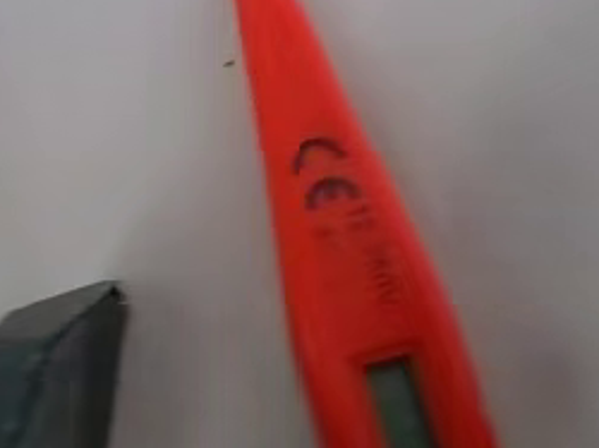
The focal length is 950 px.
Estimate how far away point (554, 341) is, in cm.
10.4
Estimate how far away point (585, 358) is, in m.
0.104
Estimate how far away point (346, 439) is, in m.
0.095
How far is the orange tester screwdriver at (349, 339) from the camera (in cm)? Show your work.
Physical size ~ 1.7 cm
Edges: (294, 357), (451, 306)
Size in pixels = sqrt((451 - 294)**2 + (357 - 306)**2) = 165 px
Depth = focal length * physical size / size in pixels = 950 * 1.7 / 165 = 9.8 cm
